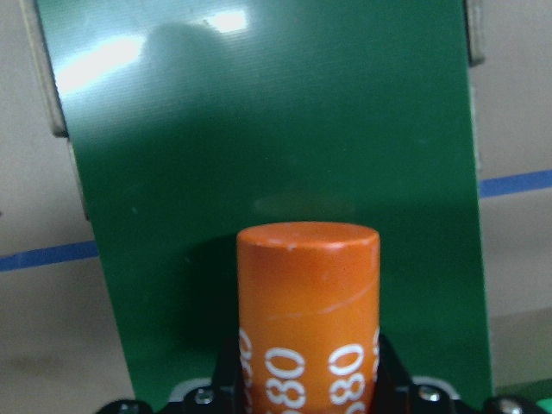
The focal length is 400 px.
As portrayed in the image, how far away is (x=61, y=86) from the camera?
0.146 meters

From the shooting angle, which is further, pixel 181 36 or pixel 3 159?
pixel 3 159

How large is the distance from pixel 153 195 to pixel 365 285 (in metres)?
0.085

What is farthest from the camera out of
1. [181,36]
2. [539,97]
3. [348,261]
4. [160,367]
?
[539,97]

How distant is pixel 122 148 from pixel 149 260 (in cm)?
4.5

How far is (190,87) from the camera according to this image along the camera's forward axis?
147 mm

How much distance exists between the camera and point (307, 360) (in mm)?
122

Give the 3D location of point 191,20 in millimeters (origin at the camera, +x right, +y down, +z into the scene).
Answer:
(-32, -67, 143)

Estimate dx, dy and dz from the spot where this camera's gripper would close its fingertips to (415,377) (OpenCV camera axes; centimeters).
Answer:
(4.4, 1.3, 0.5)

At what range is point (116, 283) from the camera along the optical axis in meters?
0.159

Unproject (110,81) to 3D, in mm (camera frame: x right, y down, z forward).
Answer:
(-62, -46, 146)

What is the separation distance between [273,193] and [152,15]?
7.8 centimetres

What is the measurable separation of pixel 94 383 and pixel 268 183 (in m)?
0.190

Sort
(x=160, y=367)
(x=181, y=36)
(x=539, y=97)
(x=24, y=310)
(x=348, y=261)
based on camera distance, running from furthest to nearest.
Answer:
(x=24, y=310) → (x=539, y=97) → (x=160, y=367) → (x=181, y=36) → (x=348, y=261)

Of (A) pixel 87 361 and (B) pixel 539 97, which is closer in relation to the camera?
(B) pixel 539 97

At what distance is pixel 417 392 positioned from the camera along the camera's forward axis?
4.39 inches

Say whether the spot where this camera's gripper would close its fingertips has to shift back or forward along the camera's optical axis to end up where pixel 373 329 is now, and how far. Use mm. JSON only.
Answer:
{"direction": "back", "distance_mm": 30}

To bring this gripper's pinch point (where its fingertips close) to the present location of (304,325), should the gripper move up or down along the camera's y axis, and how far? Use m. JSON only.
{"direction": "up", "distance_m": 0.022}

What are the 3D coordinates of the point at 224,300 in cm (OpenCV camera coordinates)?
(-2.2, 3.8, 16.0)

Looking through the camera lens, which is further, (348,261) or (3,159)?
(3,159)

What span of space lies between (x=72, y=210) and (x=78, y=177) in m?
0.087

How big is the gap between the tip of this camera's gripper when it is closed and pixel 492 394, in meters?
0.079

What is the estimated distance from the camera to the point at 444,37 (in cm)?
14.1

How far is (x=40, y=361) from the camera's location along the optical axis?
24.7 cm

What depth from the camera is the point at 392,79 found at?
0.475 feet

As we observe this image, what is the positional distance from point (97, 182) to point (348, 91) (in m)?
0.100

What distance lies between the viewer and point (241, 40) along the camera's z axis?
0.472 feet
